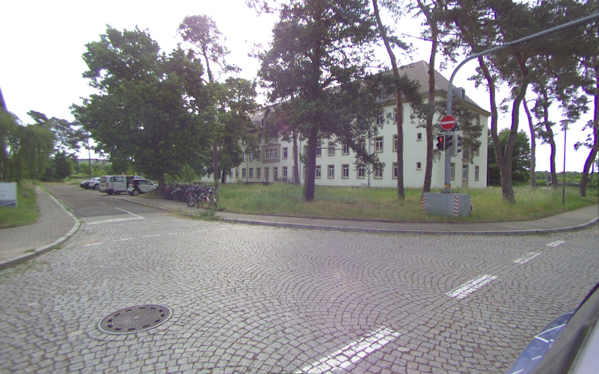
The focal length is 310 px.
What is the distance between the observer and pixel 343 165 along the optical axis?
156ft

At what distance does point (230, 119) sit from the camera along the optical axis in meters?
56.9

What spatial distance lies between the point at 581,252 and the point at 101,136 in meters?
24.1

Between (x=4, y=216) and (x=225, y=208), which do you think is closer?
(x=4, y=216)

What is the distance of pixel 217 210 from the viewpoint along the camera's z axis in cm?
1526

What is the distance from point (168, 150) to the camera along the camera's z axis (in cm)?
2813

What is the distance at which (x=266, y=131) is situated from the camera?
1267cm

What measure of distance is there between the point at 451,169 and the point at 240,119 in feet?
120

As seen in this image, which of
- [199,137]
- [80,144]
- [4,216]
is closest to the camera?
[4,216]

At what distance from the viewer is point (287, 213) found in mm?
12904

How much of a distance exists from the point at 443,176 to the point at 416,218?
2827cm

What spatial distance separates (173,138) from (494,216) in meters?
22.5

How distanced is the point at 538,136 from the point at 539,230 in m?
20.9

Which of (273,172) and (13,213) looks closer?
(13,213)

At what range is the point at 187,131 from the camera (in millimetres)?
25135

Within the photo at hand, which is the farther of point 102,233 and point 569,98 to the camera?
point 569,98

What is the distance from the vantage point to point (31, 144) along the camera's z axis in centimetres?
2652

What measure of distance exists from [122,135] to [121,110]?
122 inches

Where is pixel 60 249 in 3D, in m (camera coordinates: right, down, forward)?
(-5.42, 1.47, 7.15)

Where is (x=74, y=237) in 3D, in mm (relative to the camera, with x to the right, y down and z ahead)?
(-6072, 1423, 8496)

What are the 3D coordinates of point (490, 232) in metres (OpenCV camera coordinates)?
(6.40, 1.55, 10.18)

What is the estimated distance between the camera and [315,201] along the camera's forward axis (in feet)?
57.9

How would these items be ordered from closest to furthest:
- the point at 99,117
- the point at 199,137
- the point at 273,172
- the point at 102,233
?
1. the point at 102,233
2. the point at 99,117
3. the point at 199,137
4. the point at 273,172
